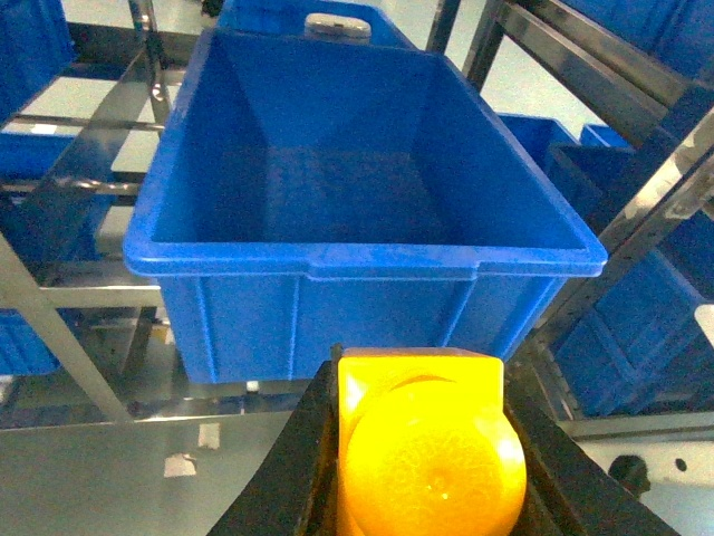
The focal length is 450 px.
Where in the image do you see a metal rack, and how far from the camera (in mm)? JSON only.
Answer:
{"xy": [57, 324], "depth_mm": 534}

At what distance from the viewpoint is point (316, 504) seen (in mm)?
64

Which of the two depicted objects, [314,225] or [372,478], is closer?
[372,478]

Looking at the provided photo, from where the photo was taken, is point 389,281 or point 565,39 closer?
point 389,281

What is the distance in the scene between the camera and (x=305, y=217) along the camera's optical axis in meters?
0.64

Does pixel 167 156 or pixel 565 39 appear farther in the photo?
pixel 565 39

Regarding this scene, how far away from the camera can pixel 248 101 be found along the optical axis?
27.40 inches

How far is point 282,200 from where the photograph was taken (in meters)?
0.65

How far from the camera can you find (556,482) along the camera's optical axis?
0.06 m

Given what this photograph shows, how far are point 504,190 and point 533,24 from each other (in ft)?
1.37

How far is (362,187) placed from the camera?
708mm

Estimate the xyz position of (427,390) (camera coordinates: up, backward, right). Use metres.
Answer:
(-0.018, -0.071, 0.009)

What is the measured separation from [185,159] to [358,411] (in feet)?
1.27

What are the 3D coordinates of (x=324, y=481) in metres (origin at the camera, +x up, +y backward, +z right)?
(-0.031, -0.068, -0.007)

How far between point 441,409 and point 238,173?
0.65 meters

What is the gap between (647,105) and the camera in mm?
551

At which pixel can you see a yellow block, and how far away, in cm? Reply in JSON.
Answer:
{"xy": [430, 453], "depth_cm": 6.6}

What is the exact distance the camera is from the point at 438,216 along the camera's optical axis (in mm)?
684

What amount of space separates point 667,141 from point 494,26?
492mm
